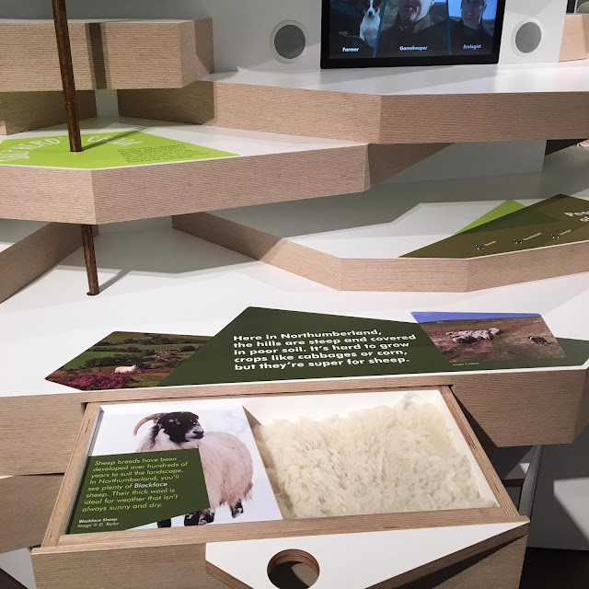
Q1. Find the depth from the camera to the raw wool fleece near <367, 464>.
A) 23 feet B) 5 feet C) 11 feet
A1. B

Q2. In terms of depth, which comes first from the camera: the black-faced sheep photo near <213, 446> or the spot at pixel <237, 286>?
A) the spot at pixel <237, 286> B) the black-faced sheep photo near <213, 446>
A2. B

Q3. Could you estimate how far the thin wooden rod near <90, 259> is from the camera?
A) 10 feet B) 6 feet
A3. B

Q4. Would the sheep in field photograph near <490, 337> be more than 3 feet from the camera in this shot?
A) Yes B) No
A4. A

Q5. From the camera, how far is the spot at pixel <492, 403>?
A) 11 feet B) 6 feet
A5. B

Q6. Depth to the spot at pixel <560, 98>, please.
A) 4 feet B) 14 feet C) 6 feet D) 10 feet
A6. C

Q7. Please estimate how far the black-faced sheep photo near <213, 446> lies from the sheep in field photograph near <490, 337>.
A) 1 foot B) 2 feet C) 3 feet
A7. B

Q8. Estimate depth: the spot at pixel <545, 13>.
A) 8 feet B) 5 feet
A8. A

